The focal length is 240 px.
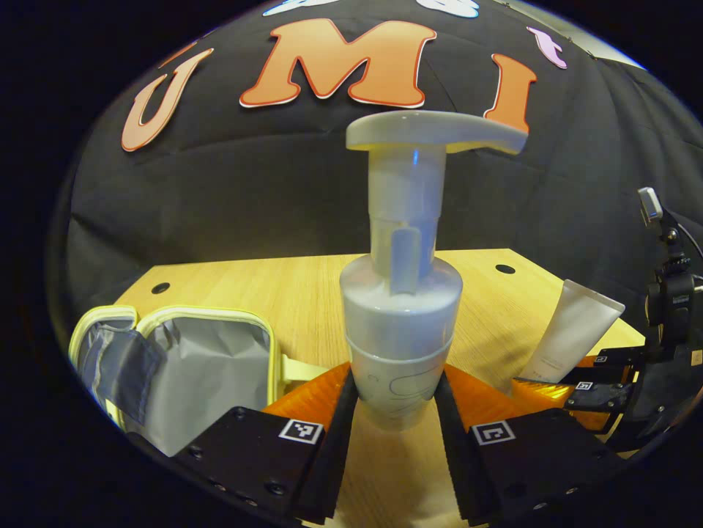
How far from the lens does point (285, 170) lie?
44.3cm

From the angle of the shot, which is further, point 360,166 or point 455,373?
point 360,166

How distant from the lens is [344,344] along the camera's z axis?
0.32 metres

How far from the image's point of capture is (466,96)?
352mm

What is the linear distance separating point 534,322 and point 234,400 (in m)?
0.48

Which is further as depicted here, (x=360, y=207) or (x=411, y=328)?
(x=360, y=207)

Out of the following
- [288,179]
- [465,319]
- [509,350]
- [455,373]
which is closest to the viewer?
[455,373]

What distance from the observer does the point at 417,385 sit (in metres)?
0.09

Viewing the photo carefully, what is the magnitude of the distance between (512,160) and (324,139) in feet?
1.51

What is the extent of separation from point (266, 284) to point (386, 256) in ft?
1.48

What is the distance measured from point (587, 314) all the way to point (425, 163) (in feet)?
0.60

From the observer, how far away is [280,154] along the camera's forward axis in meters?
0.42

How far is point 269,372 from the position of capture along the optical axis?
0.622ft

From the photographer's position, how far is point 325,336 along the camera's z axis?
1.093ft

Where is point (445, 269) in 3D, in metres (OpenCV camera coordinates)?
(0.036, 0.002, 0.084)

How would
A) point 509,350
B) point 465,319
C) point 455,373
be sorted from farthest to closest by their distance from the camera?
point 465,319
point 509,350
point 455,373

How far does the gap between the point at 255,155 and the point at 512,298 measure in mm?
622

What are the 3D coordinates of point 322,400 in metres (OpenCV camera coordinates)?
(-0.018, 0.075, 0.097)

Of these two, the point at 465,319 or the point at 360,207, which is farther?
the point at 360,207

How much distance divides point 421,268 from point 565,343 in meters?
0.18

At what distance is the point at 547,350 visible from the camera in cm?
14.6

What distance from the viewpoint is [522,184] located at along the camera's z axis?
0.48 metres

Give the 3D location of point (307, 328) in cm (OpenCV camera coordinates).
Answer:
(-7.2, 11.3, 35.1)
